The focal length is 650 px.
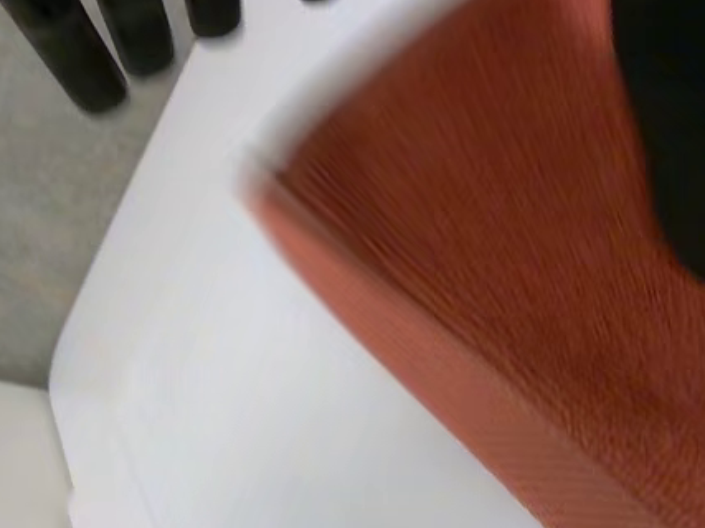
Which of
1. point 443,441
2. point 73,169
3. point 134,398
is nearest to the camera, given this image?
point 443,441

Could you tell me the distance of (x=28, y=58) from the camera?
1.563ft

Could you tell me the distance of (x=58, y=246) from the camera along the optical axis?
0.543 meters

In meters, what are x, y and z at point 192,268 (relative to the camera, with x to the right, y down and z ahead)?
(-0.100, 0.002, 0.402)

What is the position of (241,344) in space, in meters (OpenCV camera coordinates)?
(-0.057, 0.041, 0.331)

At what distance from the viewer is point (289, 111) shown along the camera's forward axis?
14.59 inches

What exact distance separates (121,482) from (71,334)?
0.672ft

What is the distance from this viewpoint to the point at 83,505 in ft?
1.363

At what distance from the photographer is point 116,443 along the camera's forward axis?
0.407 meters

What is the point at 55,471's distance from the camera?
0.459 m

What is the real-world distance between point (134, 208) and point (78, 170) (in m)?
0.061

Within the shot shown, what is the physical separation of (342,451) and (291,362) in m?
0.056

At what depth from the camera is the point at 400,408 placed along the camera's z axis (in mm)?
237

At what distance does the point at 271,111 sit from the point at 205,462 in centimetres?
20.1

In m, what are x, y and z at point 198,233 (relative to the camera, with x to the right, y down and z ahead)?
(-0.098, -0.020, 0.411)

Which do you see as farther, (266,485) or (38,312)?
(38,312)

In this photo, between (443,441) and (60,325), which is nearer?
(443,441)

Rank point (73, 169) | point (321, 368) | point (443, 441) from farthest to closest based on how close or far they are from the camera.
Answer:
point (73, 169), point (321, 368), point (443, 441)

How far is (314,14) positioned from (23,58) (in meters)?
0.243

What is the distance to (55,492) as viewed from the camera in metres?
0.439

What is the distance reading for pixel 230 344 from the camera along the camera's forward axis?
13.37 inches

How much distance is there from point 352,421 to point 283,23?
272 mm

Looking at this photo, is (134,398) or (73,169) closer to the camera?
(134,398)
